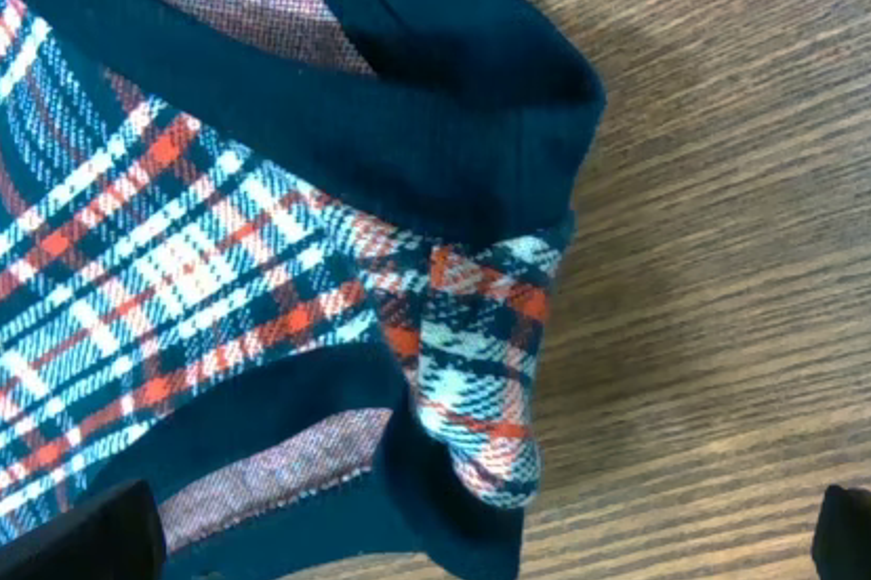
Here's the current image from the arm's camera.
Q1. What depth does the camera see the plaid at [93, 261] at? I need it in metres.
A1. 0.141

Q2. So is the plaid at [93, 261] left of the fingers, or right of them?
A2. left

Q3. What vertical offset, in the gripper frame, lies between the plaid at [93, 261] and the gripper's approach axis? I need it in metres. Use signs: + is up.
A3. 0.014

